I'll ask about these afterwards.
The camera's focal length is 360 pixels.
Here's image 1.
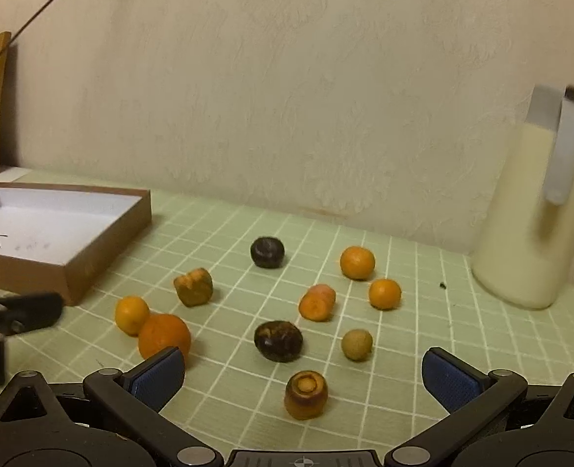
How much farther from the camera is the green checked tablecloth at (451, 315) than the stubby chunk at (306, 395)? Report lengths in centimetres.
13.9
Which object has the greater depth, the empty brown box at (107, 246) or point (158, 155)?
point (158, 155)
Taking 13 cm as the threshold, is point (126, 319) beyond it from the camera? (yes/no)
Yes
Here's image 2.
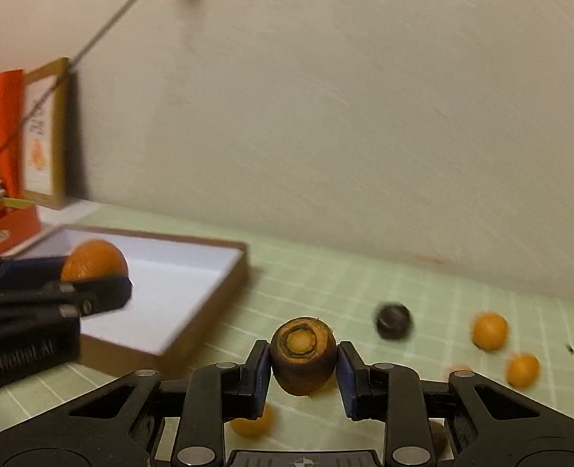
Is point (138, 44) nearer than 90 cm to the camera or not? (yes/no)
Yes
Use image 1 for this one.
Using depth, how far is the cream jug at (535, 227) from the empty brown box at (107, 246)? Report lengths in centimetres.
48.9
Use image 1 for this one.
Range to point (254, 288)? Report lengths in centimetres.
38.3
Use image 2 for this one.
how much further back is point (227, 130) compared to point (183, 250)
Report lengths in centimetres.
9.9
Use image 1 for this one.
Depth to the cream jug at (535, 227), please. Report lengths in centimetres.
35.1
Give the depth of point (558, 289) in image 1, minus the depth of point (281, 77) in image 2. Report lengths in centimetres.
-12.6
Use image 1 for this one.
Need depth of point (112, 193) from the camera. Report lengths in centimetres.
49.4
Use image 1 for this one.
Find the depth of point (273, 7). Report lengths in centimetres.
47.9
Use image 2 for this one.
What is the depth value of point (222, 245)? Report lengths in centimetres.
45.9
